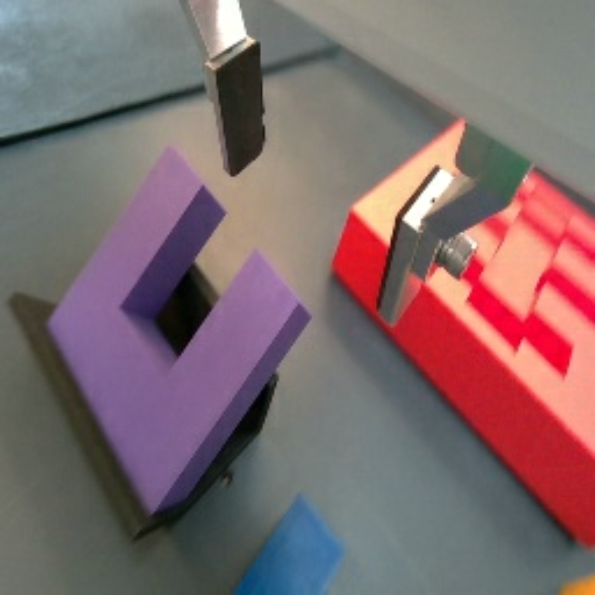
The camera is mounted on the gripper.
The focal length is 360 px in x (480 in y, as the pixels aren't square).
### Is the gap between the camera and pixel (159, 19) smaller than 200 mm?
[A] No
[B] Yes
[A]

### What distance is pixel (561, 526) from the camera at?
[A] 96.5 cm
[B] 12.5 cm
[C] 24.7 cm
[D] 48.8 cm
[C]

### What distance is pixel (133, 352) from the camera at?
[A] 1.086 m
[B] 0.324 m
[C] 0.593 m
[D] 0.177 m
[D]

